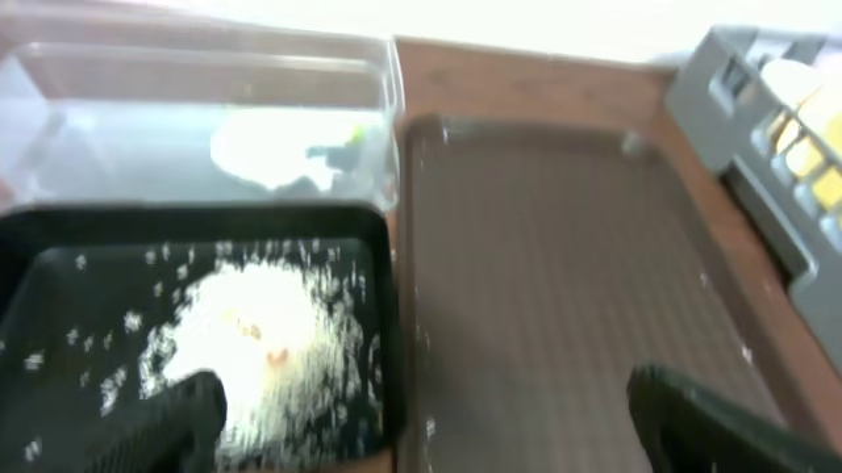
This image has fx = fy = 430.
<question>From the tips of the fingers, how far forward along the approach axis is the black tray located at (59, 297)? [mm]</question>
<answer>177 millimeters.</answer>
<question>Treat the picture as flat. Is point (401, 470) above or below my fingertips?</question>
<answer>Below.</answer>
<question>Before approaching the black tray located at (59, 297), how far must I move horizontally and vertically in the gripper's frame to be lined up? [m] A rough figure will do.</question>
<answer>0.26 meters left, 0.10 meters down.</answer>
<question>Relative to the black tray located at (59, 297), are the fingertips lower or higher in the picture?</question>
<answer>Lower.</answer>
